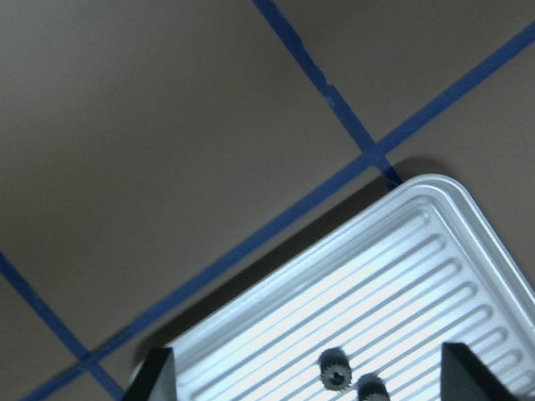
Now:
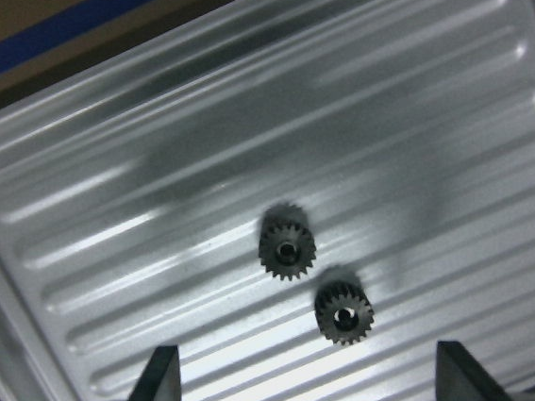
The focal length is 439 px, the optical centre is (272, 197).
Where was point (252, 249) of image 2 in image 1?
[317, 375]
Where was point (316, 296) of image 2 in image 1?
[358, 394]
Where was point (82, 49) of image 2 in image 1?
[208, 291]
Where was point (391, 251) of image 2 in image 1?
[395, 362]
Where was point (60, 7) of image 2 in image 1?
[193, 273]
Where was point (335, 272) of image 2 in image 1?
[366, 379]
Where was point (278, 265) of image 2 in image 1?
[333, 385]
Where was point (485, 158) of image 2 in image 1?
[437, 304]
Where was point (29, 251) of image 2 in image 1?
[197, 397]
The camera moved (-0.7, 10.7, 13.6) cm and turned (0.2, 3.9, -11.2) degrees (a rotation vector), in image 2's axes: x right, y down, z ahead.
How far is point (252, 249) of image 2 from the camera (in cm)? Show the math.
In image 1: (317, 375)
Lens distortion: small
Without the rotation = (317, 375) rotated by (-0.2, -3.9, 11.2) degrees = (252, 379)
Parallax in y = 379 - 249 = 130 px
Pixels from centre = 379 - 197 = 182 px
Depth = (focal length × move down - pixels from centre × move ahead) / parallax = (439 × 10.7 - 182 × 13.6) / 130 = (4697.3 - 2475.2) / 130 = 2222.1 / 130 = 17.1 cm
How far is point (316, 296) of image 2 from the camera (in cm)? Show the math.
In image 1: (358, 394)
Lens distortion: small
Without the rotation = (358, 394) rotated by (-0.2, -3.9, 11.2) degrees = (288, 404)
Parallax in y = 404 - 296 = 108 px
Pixels from centre = 404 - 197 = 207 px
Depth = (focal length × move down - pixels from centre × move ahead) / parallax = (439 × 10.7 - 207 × 13.6) / 108 = (4697.3 - 2815.2) / 108 = 1882.1 / 108 = 17.4 cm
